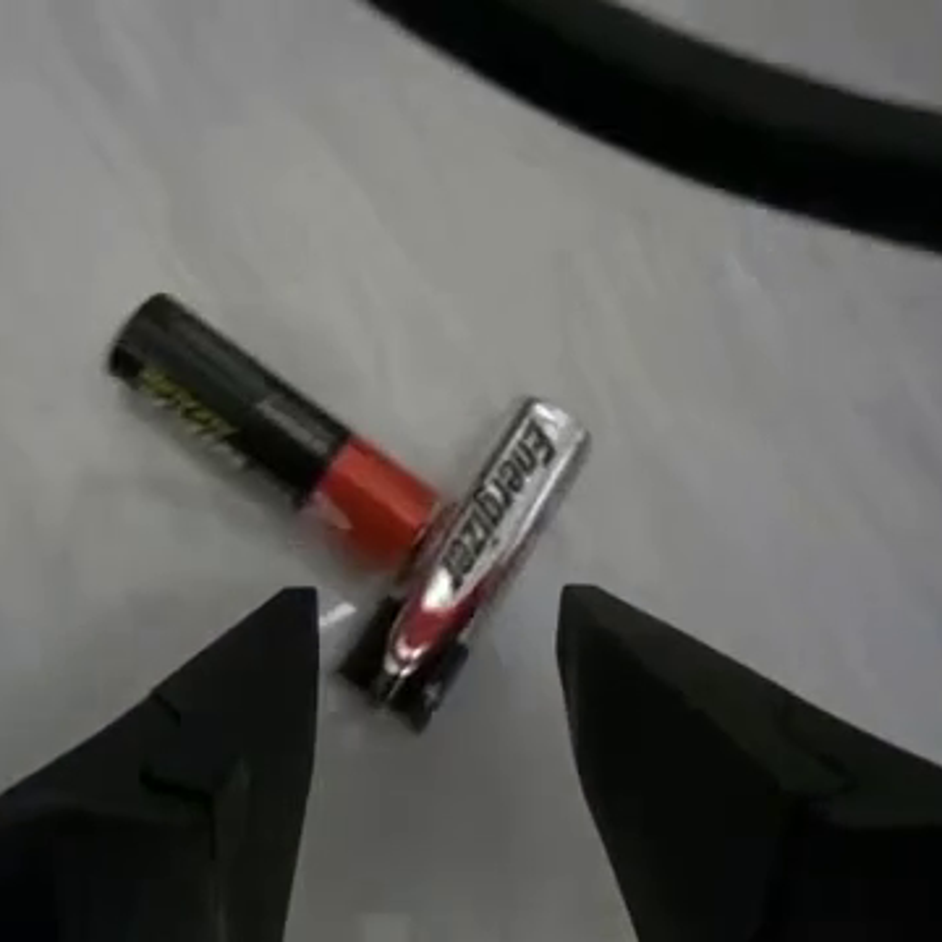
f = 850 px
Q: Tell me how wide the silvery battery at (409,655) is.
A: I'd say 1.4 centimeters.
Q: Report the longest visible dimension of the silvery battery at (409,655).
A: It measures roughly 5.6 centimeters.
Q: will need to grip the Duracell battery at (239,409), how wide is it
A: That'd be about 1.3 centimeters.
Q: In the real world, how long is the Duracell battery at (239,409)?
A: I make the Duracell battery at (239,409) about 5.2 centimeters.
